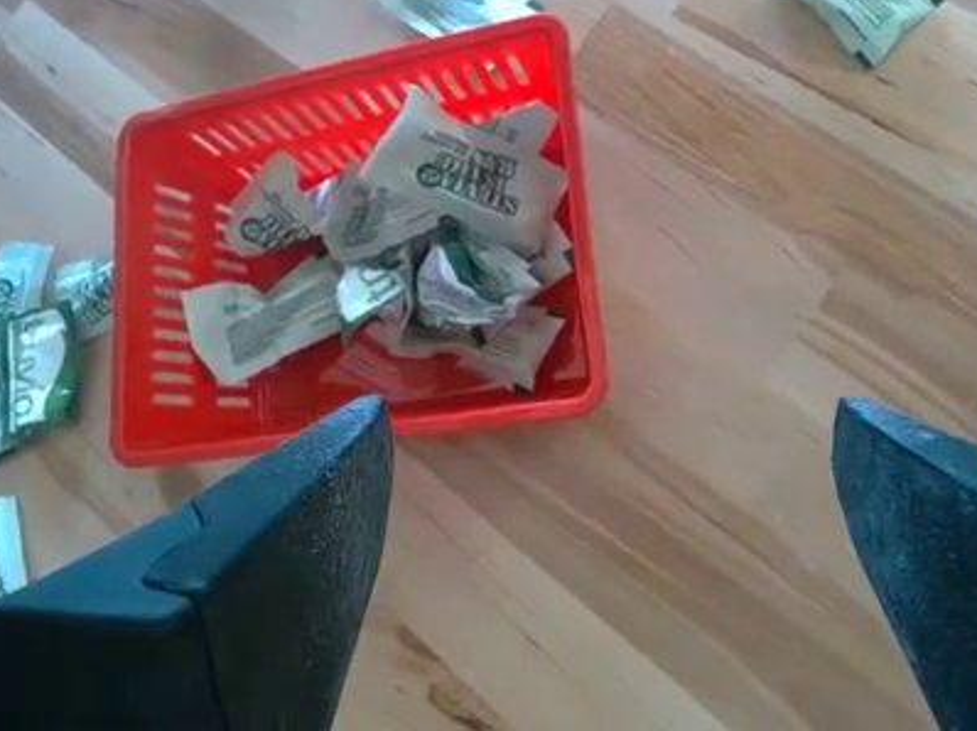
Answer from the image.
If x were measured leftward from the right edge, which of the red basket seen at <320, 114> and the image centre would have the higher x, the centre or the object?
the object
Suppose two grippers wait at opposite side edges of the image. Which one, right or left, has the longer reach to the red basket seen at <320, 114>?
right
